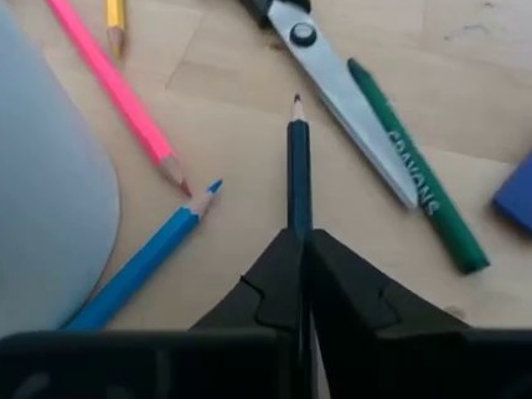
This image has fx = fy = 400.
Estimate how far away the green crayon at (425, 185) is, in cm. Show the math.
True size ≈ 8.8 cm
Endpoints: (350, 58), (476, 270)
Apparent size = √((476 - 350)² + (270 - 58)²) = 247 px
Depth = focal length × true size / apparent size = 400 × 8.8 / 247 = 14.3 cm
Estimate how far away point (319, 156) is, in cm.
13.9
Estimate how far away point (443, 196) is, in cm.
12.8
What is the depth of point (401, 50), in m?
0.161
